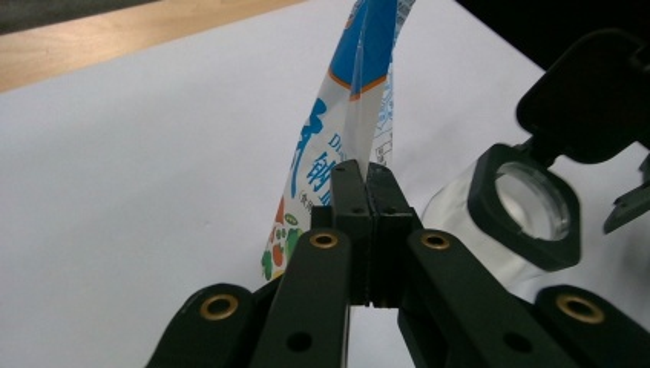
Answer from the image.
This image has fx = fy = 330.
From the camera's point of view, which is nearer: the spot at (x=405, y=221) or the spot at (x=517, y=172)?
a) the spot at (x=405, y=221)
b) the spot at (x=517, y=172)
a
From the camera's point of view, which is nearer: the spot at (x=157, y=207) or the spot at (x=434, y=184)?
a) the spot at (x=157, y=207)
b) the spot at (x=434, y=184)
a
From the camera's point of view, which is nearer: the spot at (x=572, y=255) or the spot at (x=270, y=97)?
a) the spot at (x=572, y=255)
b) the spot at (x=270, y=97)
a
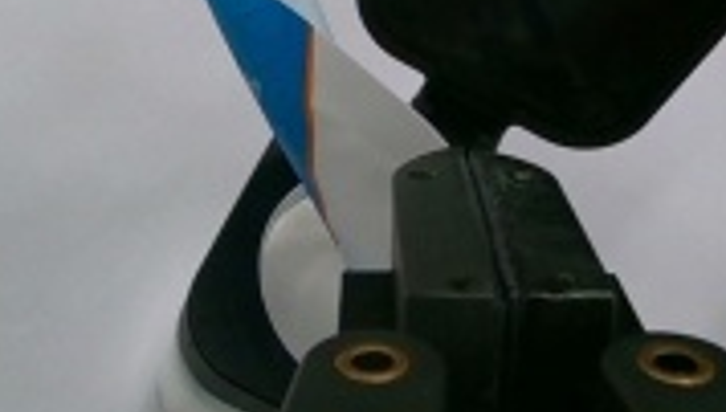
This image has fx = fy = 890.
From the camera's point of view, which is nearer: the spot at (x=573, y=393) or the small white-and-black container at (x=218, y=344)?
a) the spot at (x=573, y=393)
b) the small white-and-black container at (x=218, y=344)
a
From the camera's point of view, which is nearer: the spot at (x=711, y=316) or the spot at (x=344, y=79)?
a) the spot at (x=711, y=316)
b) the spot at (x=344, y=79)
b
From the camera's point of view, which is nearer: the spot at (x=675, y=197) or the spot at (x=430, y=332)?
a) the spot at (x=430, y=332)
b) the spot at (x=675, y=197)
a
